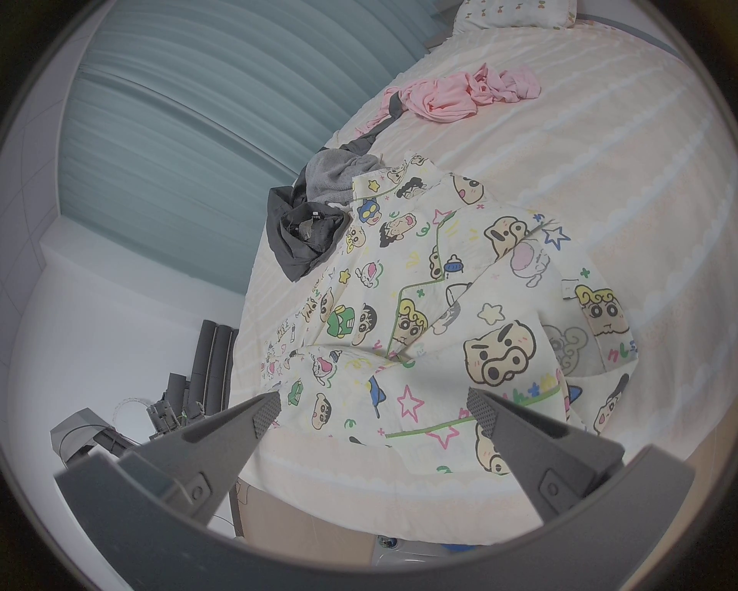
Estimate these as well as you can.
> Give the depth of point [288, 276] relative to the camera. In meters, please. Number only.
0.478
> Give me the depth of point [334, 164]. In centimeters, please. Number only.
38.9
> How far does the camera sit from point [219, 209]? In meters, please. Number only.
1.401
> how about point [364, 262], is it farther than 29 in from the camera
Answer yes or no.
No.
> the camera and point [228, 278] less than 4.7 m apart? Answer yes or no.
Yes.
